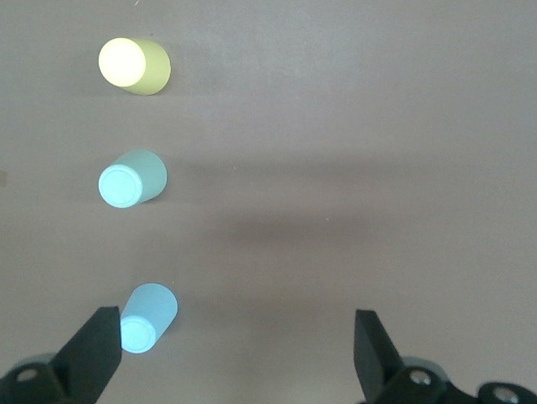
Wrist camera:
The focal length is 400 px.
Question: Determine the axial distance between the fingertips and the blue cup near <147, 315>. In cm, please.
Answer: 35.3 cm

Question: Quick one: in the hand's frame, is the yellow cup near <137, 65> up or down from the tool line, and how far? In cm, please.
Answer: 15.1 cm up

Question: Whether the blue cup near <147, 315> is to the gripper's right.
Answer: Nope

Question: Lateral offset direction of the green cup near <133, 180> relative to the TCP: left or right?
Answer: Left

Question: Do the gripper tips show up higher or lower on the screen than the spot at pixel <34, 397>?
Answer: Higher

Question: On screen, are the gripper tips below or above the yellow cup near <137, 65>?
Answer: Below

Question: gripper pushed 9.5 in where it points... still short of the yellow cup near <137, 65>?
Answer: Yep

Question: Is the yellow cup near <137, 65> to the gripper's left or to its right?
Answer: Left

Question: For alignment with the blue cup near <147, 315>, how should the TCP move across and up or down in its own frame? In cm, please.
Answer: 14.8 cm left, 17.3 cm down

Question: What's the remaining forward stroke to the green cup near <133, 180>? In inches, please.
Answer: 12.7 in

